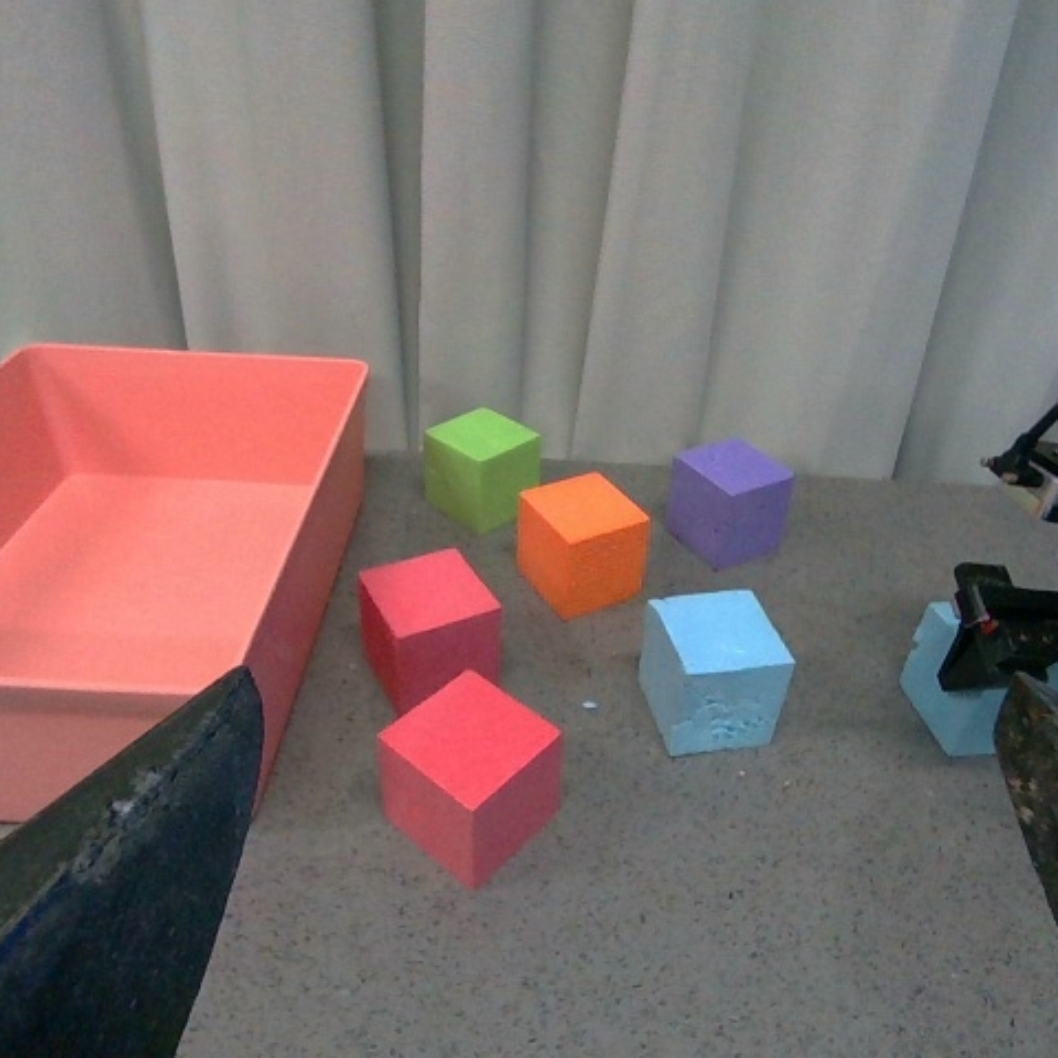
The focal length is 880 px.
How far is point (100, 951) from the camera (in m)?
0.069
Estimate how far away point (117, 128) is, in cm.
60.0
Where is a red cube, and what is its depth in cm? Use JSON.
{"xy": [433, 618], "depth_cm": 45.4}
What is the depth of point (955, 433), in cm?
71.1
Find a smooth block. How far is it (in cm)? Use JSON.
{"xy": [470, 761], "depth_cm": 37.6}
